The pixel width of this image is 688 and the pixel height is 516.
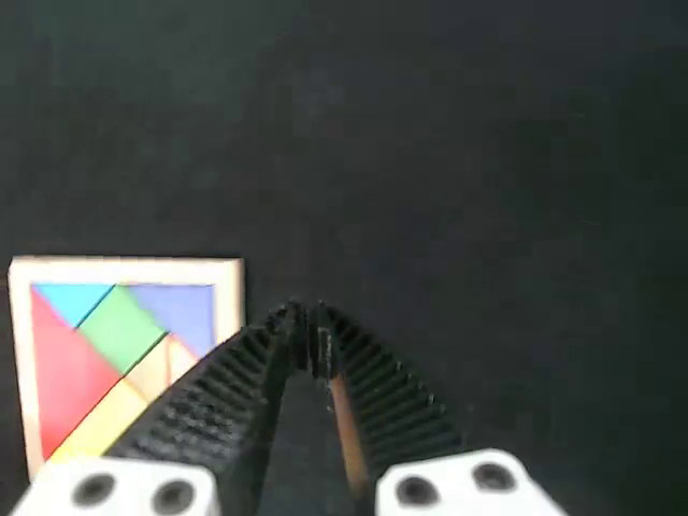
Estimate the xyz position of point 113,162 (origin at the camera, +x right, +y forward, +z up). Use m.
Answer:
(-0.123, 0.269, 0.048)

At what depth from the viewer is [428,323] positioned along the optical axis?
0.853 ft

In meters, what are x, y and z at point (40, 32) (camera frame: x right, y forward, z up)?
(-0.162, 0.265, 0.118)

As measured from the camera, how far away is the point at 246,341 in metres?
0.12

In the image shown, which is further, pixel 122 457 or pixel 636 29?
pixel 636 29

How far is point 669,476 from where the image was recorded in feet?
0.84

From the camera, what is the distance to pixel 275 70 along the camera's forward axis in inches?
9.93

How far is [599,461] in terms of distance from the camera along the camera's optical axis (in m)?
0.26

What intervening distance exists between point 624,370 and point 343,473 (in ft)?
0.52

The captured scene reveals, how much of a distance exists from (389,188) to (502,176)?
0.186 feet

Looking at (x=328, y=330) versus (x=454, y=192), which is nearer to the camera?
(x=328, y=330)

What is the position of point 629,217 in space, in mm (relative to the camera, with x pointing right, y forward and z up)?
(144, 243, 16)

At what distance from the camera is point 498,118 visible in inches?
9.58

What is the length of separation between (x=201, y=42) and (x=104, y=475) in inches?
9.17

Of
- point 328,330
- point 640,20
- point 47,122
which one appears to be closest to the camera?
point 328,330

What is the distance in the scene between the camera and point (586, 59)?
236mm

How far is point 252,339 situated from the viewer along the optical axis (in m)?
0.12

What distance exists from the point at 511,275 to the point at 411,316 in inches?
2.19

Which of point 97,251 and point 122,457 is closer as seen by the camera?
point 122,457

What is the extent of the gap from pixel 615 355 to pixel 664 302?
0.04m

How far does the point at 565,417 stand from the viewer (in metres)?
0.26

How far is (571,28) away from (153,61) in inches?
8.31

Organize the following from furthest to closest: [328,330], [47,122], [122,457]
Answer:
[47,122]
[328,330]
[122,457]
